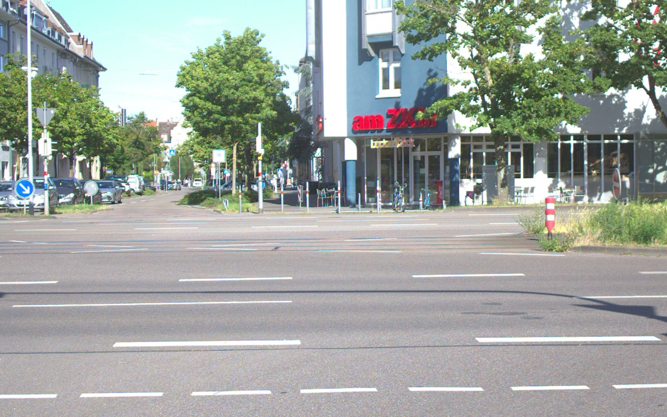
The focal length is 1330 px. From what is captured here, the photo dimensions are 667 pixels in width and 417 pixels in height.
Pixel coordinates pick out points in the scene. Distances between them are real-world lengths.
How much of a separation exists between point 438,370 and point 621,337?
2.33m

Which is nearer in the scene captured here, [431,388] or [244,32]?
[431,388]

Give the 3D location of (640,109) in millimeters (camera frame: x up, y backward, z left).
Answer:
(4182, -56312, -12992)

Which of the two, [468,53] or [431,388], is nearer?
[431,388]

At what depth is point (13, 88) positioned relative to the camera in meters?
74.0

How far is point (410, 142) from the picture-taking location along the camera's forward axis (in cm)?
5563

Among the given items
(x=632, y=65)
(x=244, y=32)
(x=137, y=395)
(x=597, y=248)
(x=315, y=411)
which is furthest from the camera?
(x=244, y=32)

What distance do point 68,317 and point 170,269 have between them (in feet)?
18.4

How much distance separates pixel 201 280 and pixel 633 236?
7546 millimetres

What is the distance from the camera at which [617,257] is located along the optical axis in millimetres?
20055

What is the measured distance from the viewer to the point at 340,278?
17.2 m

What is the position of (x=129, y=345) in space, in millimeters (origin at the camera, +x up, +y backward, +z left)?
(-1135, -11125, 1699)

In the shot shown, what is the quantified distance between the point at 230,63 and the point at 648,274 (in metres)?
54.5

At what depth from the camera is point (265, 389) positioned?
8.94 meters

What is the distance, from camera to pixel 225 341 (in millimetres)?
11326

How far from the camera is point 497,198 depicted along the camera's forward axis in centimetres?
4722

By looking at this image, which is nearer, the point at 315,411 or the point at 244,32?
the point at 315,411

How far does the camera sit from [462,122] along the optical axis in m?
54.0

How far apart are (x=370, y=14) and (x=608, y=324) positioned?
45.5 m

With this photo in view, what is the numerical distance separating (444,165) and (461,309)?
4911cm

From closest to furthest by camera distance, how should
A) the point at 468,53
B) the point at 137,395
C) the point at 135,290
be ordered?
the point at 137,395 → the point at 135,290 → the point at 468,53

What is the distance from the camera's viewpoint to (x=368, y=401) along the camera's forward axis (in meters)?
8.51

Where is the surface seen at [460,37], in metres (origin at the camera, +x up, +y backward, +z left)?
(5.98, -46.86, -4.48)
